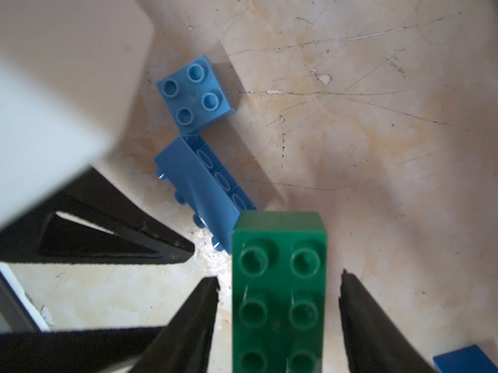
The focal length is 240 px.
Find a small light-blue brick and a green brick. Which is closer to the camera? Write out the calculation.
Small light-blue brick: at (192, 91), depth ≈ 13.8 cm
Green brick: at (279, 241), depth ≈ 8.3 cm
Depths: 8.3 < 13.8
Closer to the camera: green brick
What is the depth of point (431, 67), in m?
0.152
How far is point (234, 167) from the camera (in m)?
0.162
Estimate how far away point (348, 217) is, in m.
0.163
